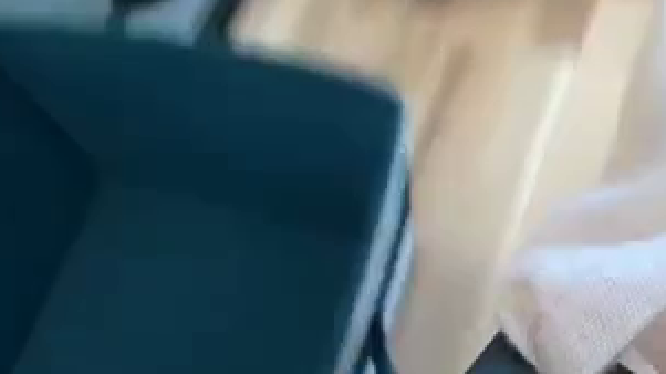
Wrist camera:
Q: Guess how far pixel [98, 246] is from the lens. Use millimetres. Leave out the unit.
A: 492
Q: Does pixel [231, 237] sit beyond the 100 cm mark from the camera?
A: Nope.
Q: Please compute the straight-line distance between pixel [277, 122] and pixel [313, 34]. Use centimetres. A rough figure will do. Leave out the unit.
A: 18
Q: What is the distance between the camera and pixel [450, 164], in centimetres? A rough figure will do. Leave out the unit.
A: 45
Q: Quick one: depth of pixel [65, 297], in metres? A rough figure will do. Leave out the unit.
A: 0.48
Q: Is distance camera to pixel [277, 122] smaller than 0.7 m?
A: Yep.
